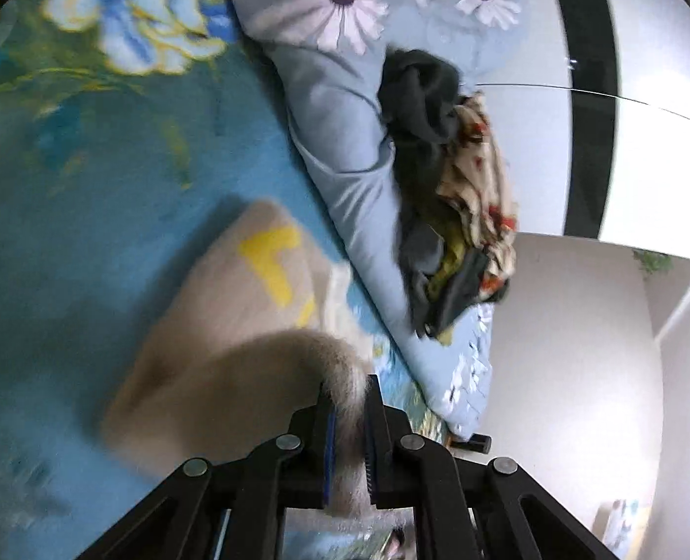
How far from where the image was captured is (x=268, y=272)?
201 mm

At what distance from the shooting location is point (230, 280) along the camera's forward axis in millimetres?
183

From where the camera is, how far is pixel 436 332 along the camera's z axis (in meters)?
0.43

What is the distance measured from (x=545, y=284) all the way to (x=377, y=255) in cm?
255.4

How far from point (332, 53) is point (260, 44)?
0.232ft

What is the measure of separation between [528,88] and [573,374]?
6.571ft

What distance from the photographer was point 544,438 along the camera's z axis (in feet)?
5.40

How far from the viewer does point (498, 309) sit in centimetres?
234.9

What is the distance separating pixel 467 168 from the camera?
0.33 meters

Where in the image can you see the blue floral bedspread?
(94,164)

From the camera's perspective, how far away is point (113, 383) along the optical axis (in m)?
0.14

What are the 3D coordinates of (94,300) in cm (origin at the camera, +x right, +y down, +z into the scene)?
(-14.5, 0.9, 13.1)

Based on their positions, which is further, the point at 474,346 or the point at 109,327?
the point at 474,346

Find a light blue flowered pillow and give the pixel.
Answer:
(340, 120)

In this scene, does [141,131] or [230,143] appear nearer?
[141,131]

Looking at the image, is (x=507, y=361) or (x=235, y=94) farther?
(x=507, y=361)

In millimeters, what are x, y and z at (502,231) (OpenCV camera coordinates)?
(202, -65, 351)

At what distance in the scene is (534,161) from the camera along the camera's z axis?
4.504 feet

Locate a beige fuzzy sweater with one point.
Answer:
[236, 331]

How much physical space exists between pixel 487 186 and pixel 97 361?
41.1 centimetres
